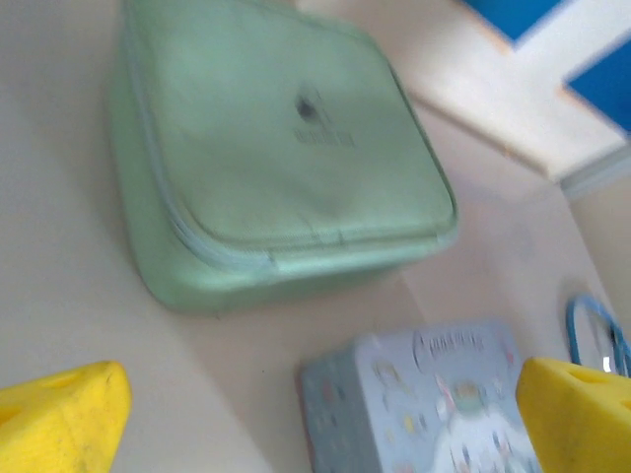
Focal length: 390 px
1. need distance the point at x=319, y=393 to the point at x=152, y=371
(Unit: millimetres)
106 mm
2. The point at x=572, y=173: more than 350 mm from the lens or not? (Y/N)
Y
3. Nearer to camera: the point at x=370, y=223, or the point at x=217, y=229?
the point at x=217, y=229
